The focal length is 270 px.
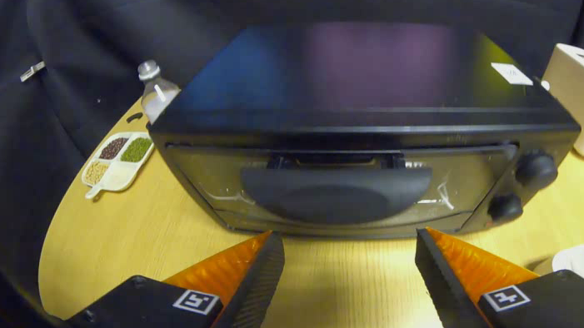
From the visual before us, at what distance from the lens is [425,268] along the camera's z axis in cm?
11.9

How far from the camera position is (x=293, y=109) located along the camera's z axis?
17.0 centimetres

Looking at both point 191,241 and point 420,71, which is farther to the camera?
point 191,241

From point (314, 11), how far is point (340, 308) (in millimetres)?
622

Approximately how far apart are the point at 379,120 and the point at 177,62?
65.0 centimetres

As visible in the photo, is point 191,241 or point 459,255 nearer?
point 459,255

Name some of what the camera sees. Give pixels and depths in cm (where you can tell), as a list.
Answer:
- wide dark handle (336, 193): 16.6 cm
- clear bottle (156, 91)
- pale wooden bench (348, 315): 22.9 cm

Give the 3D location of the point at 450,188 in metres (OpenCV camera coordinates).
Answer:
(0.117, 0.025, 0.180)

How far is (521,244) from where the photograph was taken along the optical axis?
22.8 centimetres

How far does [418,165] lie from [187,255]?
0.291 m

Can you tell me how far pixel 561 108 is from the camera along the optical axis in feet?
0.414

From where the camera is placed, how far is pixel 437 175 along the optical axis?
168 millimetres

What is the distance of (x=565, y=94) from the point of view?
0.292 meters

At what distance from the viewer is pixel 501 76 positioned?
6.47 inches

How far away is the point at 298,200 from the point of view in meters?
0.176

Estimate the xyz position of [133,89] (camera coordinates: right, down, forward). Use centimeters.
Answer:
(-48.0, -22.2, 67.9)

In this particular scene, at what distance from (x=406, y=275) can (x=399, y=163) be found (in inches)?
6.67

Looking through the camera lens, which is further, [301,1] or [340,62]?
[301,1]
